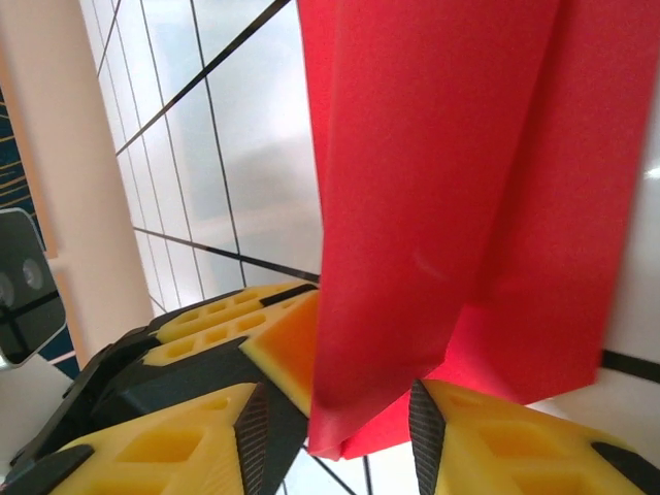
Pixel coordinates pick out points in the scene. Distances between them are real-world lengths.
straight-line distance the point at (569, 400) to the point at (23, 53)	69.5 cm
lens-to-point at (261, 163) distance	18.1 cm
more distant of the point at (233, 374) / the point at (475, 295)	the point at (233, 374)
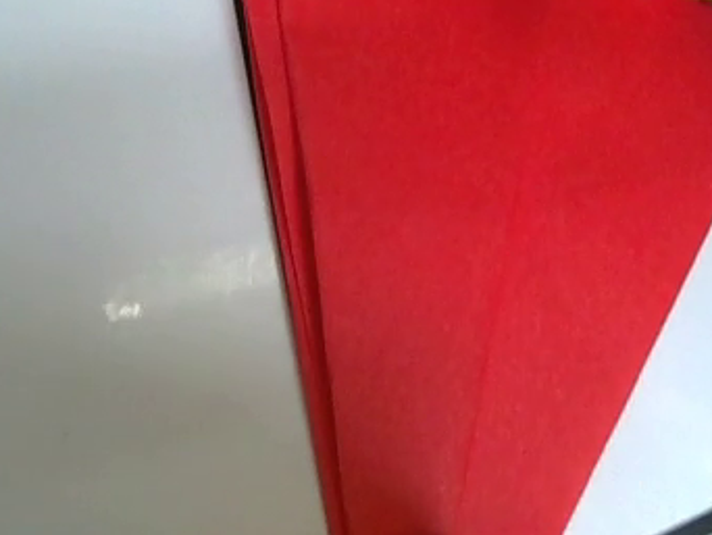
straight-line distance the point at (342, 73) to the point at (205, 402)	3.8 cm
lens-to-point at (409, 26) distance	9.4 cm
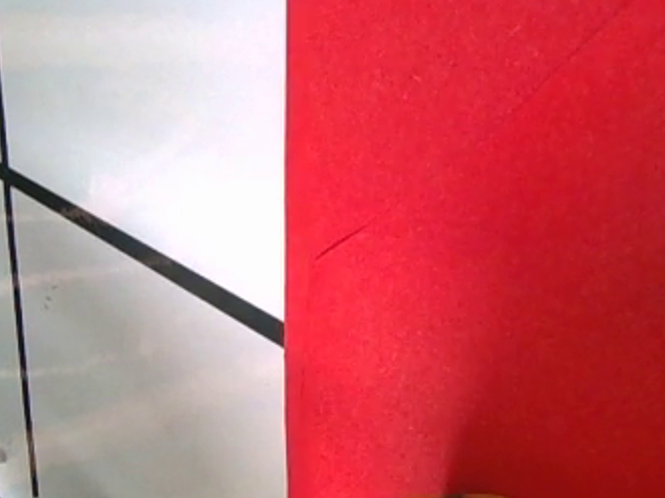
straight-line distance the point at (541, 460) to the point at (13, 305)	14.6 cm
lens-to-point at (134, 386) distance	15.4 cm
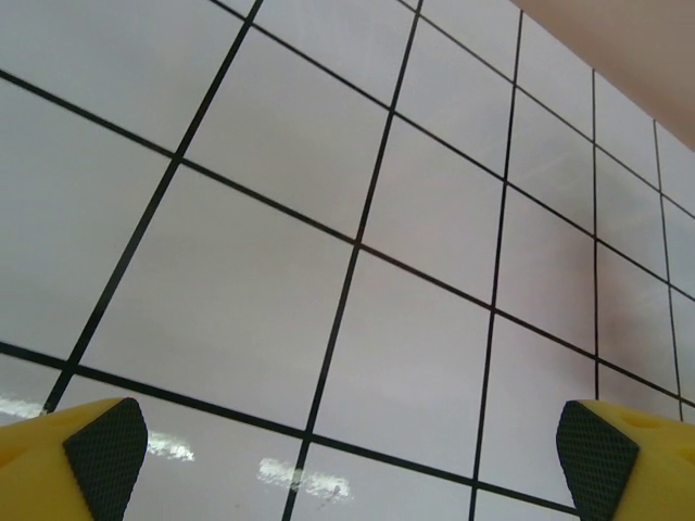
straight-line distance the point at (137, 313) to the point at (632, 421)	16.8 cm
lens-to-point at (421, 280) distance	24.7 cm
